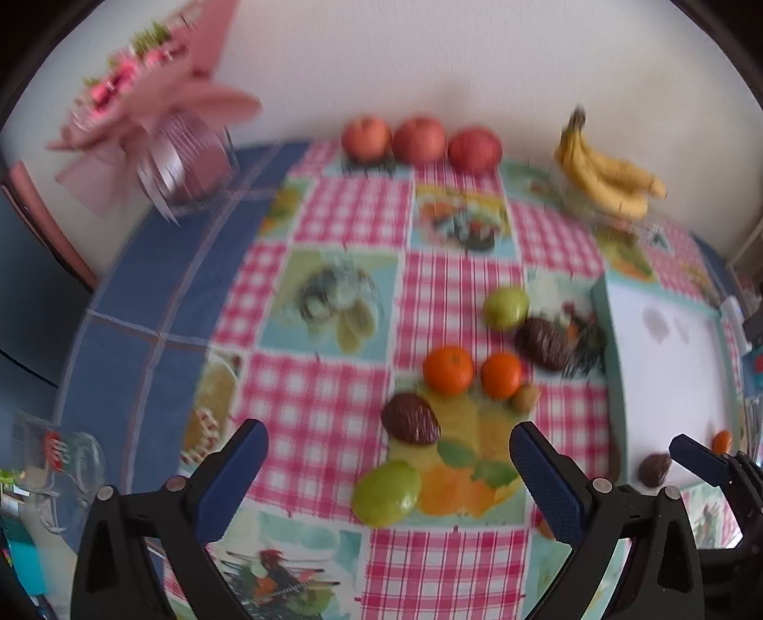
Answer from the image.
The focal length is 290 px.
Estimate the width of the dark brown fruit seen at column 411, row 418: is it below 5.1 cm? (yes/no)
yes

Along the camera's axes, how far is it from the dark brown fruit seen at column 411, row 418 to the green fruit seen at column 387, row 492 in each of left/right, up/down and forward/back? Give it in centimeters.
1.6 to the left, 4.0 down and 2.9 back

